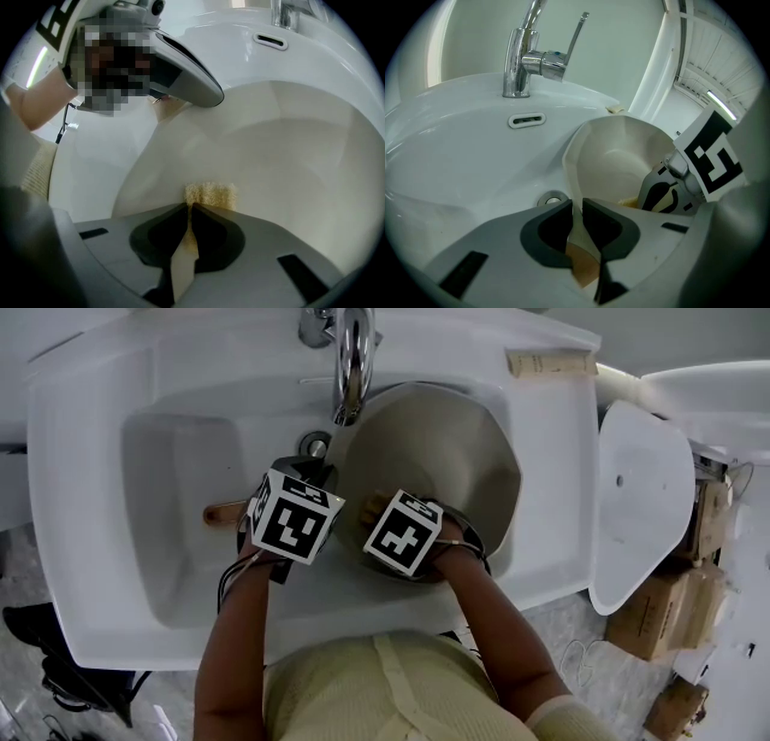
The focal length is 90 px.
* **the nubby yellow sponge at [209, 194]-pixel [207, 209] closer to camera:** pixel [207, 209]
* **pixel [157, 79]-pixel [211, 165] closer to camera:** pixel [157, 79]
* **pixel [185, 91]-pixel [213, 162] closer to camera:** pixel [185, 91]
